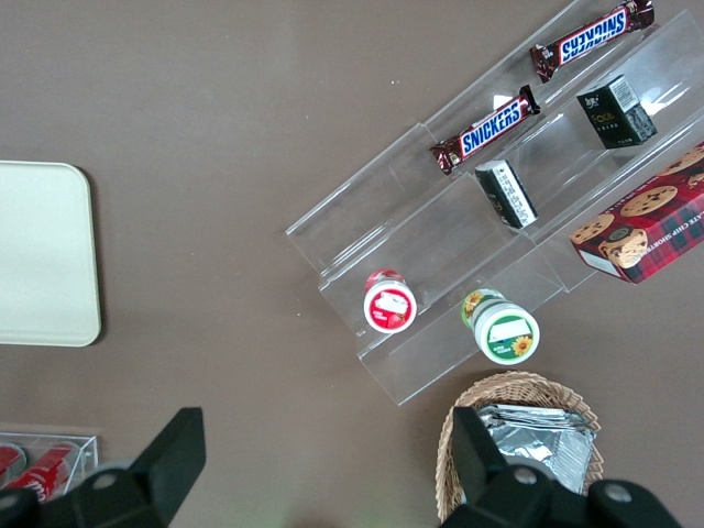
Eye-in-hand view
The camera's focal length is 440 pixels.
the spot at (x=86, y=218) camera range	588 mm.
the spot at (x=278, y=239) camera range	601 mm.
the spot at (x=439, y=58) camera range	556 mm.
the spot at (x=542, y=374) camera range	640 mm.
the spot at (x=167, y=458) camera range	114 mm.
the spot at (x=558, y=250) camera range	510 mm.
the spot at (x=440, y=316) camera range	580 mm.
